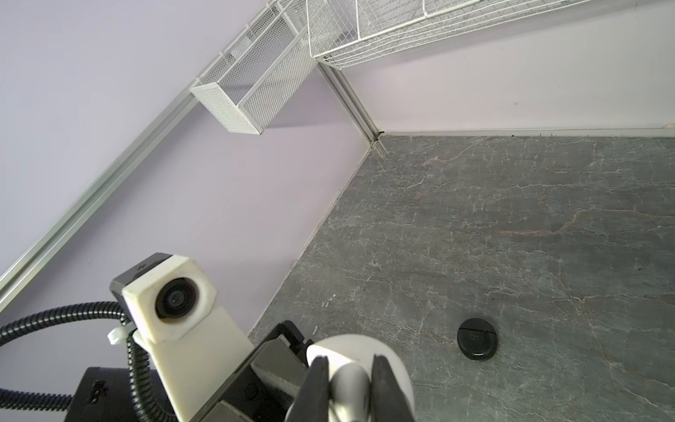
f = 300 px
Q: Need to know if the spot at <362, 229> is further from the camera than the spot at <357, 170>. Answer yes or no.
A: No
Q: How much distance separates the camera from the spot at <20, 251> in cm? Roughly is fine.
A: 48 centimetres
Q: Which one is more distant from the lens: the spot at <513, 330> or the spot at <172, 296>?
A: The spot at <513, 330>
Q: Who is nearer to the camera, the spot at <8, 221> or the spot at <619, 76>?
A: The spot at <619, 76>
